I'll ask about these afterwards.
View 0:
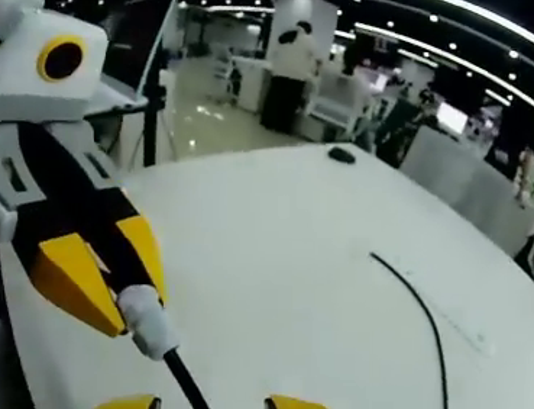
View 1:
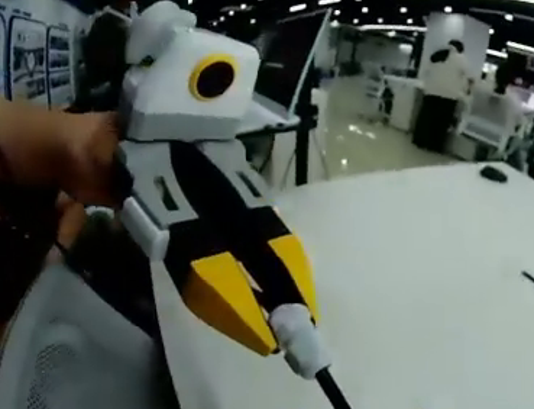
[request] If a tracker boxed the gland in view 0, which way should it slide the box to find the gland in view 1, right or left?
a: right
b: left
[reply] a
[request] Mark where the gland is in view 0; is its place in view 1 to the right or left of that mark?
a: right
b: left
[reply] a
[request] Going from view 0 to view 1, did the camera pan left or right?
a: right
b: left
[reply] b
